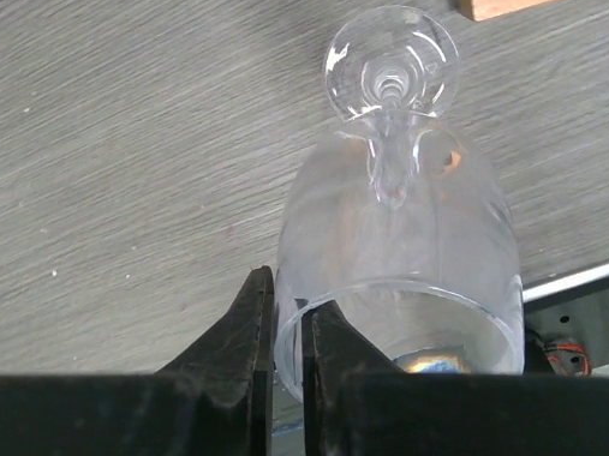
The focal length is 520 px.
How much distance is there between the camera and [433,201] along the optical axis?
0.126 m

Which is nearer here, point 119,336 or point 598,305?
point 598,305

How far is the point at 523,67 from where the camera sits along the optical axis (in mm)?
272

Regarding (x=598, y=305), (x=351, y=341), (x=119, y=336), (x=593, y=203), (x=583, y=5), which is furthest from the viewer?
(x=119, y=336)

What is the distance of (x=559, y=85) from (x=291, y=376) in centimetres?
24.9

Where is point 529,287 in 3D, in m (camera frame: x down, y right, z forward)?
(0.039, 0.149, 0.344)

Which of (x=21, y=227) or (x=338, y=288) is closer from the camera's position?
(x=338, y=288)

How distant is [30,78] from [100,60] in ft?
0.135

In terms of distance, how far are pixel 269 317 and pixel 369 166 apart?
0.049 meters

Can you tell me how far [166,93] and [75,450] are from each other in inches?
10.72

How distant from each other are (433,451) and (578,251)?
342 millimetres

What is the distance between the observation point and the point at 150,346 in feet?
1.235

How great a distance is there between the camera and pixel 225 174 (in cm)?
30.6

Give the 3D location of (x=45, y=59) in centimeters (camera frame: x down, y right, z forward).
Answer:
(-9.0, -13.8, 27.3)

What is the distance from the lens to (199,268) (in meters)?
0.341

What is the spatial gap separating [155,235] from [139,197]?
28mm

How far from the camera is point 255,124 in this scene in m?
0.290

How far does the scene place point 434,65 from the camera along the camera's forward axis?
0.269m

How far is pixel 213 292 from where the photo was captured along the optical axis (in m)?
0.351

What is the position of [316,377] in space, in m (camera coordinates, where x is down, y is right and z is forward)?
(0.022, 0.002, 0.076)

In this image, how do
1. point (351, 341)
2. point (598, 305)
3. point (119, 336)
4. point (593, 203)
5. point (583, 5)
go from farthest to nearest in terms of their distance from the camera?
point (119, 336) → point (598, 305) → point (593, 203) → point (583, 5) → point (351, 341)

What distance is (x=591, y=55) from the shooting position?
0.269m

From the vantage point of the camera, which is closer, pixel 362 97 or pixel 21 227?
pixel 362 97
